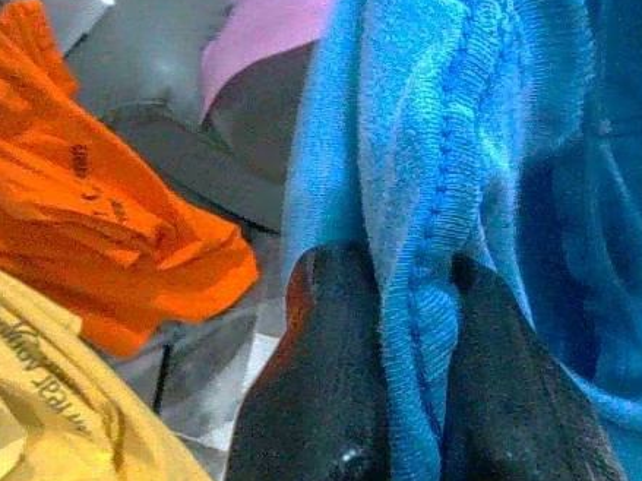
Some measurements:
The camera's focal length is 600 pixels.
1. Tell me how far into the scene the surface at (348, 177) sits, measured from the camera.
93 mm
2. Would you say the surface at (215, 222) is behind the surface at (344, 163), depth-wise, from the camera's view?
yes
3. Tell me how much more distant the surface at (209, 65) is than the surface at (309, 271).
890 mm
